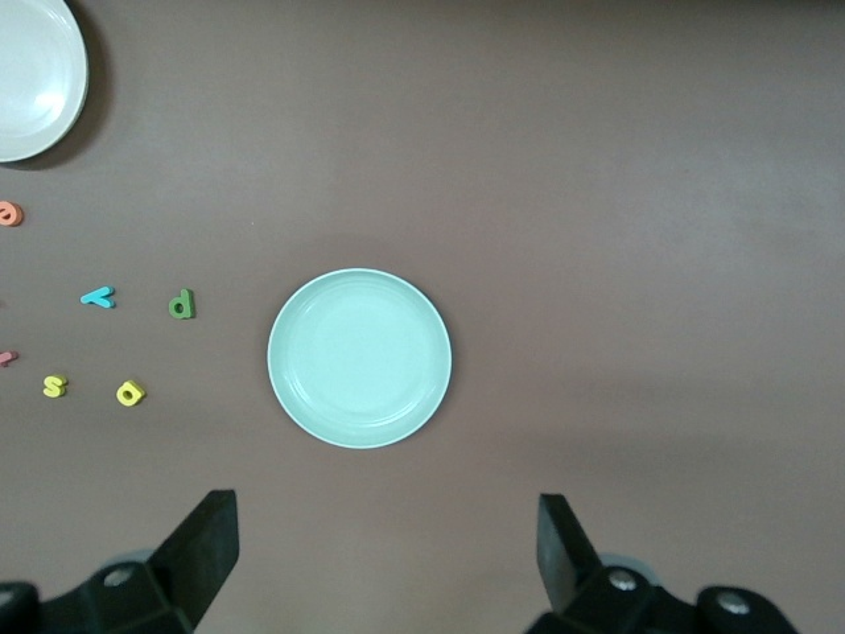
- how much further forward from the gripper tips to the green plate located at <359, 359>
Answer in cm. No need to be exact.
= 41
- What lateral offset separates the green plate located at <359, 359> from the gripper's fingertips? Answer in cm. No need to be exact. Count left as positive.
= 6
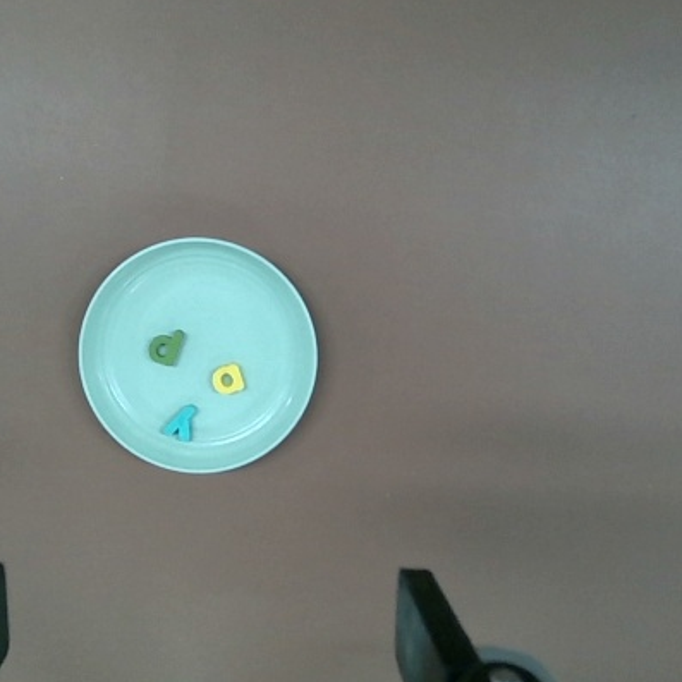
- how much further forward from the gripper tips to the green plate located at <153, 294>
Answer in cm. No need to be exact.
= 41
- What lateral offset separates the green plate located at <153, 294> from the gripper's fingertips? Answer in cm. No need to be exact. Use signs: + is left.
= 7
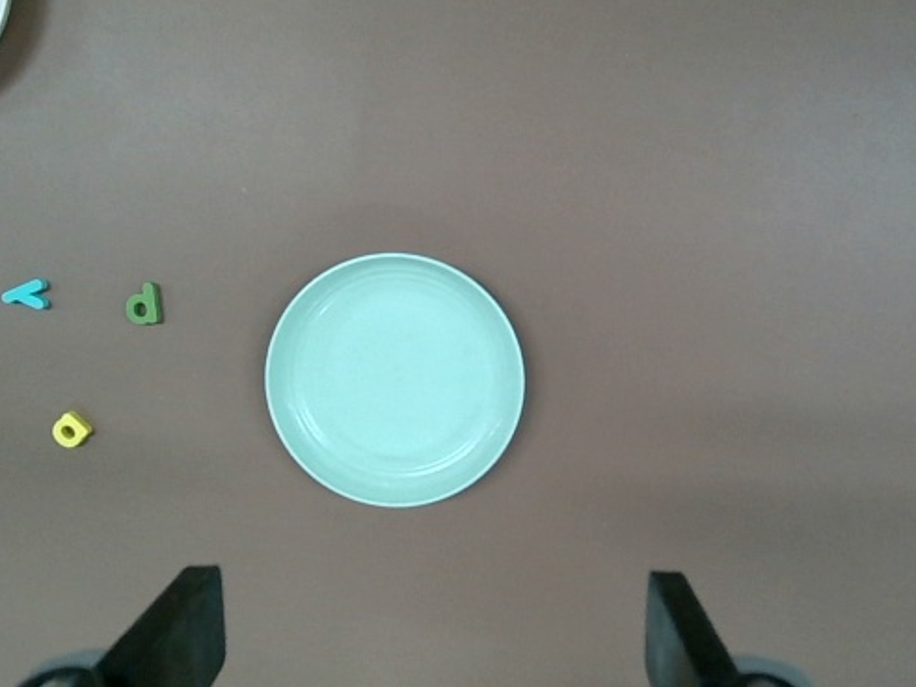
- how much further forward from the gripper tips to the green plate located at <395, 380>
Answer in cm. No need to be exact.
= 41
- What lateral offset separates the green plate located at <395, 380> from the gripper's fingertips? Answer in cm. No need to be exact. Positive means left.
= 6
